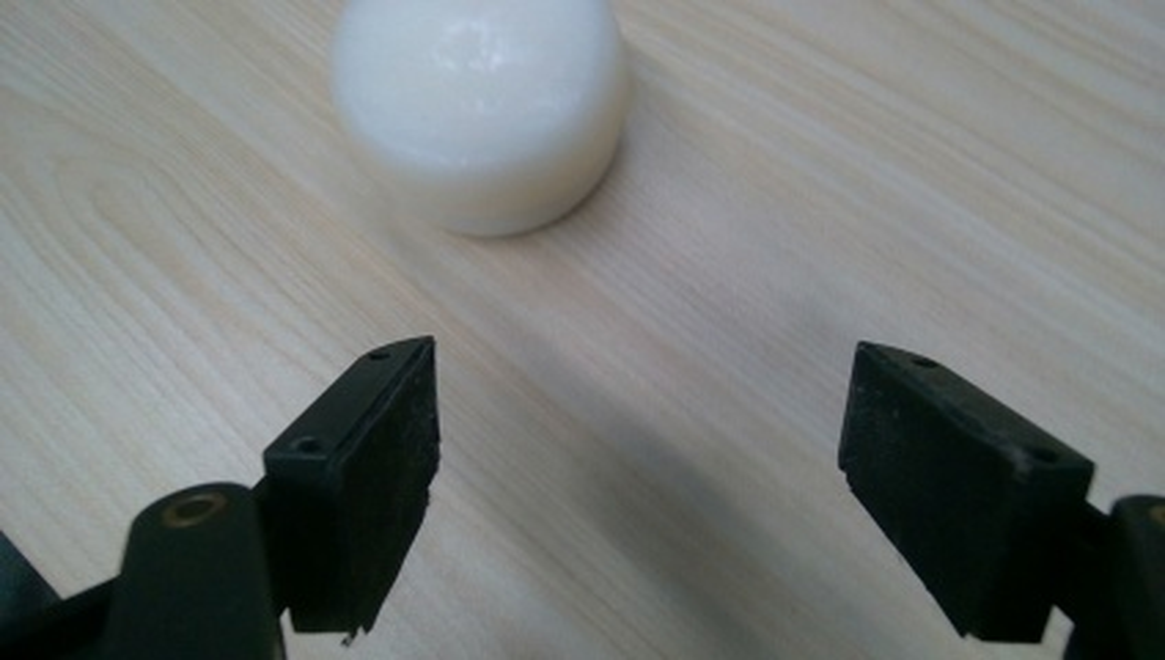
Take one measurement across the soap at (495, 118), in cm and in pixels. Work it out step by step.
Physical size ≈ 6.0 cm
Edge pixels: (342, 118), (625, 118)
Size in pixels = 625 − 342 = 283 px
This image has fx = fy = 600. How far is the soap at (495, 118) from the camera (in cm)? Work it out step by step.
Depth = focal length × physical size ÷ size in pixels = 600 × 6.0 ÷ 283 = 12.7 cm
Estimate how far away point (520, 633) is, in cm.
12.9
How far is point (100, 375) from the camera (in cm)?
14.7
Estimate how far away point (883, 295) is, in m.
0.14
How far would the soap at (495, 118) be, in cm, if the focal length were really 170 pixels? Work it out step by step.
Depth = focal length × physical size ÷ size in pixels = 170 × 6.0 ÷ 283 = 3.6 cm
